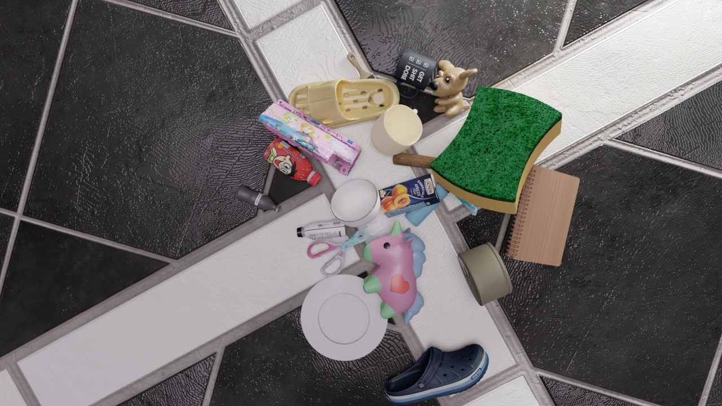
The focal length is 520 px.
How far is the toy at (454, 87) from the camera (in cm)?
117.6
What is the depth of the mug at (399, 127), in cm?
117.6
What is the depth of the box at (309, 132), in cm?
116.7
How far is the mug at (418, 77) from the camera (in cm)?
119.0
